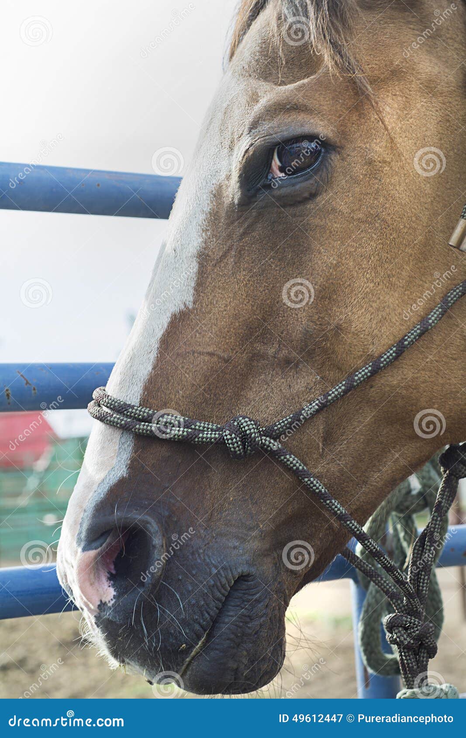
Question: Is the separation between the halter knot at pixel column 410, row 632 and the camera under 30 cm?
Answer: no

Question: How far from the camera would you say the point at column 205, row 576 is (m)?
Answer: 0.567 m

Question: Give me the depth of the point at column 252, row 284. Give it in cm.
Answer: 59.4 cm

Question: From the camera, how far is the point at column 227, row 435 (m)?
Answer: 0.572 m

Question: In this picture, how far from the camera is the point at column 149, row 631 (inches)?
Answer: 22.2 in

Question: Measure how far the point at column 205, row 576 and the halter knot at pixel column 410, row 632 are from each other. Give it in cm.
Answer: 15.7 cm

